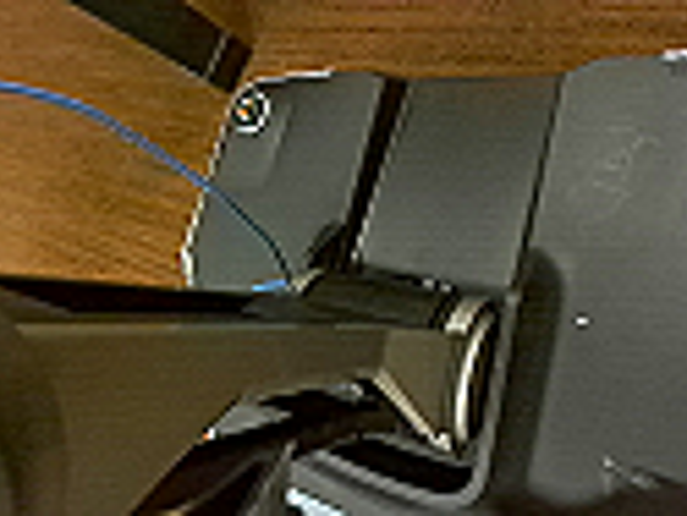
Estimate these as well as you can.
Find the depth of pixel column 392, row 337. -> About 29.6 centimetres from the camera.
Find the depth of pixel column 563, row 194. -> About 42.1 centimetres from the camera.
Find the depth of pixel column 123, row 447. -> About 15.5 centimetres from the camera.
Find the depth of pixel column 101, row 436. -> About 14.6 centimetres from the camera.
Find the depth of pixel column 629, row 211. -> About 39.4 centimetres from the camera.
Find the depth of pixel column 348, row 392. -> About 33.4 centimetres from the camera.
